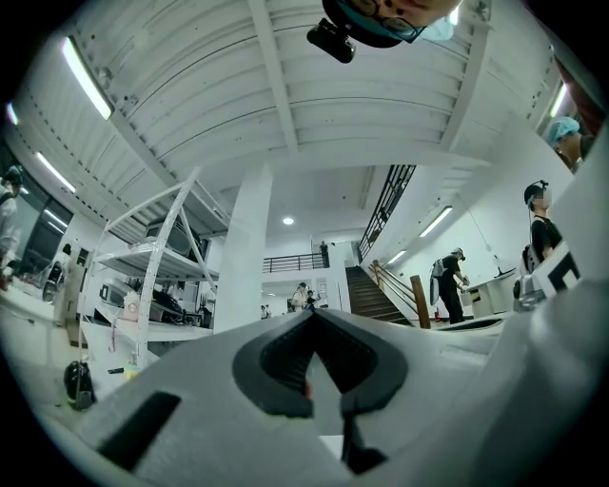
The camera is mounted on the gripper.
- What is the depth value of point x=236, y=321, in feet? Leave out the unit.
= 2.5
- When you look at this photo, can you tell me which of the two, point x=257, y=122 or point x=231, y=243, is positioned farther away from the camera that took it?
= point x=257, y=122
- Say how far point x=430, y=163 is from point x=257, y=122. (Unit: feet) Leave out the unit.
= 7.3
